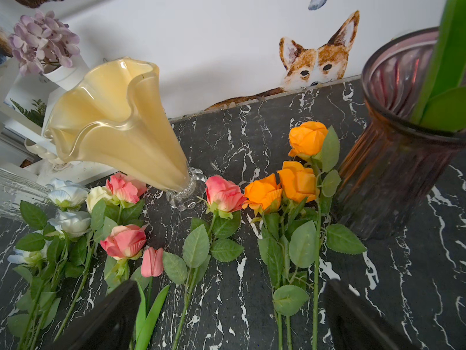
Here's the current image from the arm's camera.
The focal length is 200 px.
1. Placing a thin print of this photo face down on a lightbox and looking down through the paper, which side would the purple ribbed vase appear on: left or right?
left
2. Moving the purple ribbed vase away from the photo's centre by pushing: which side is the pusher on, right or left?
left
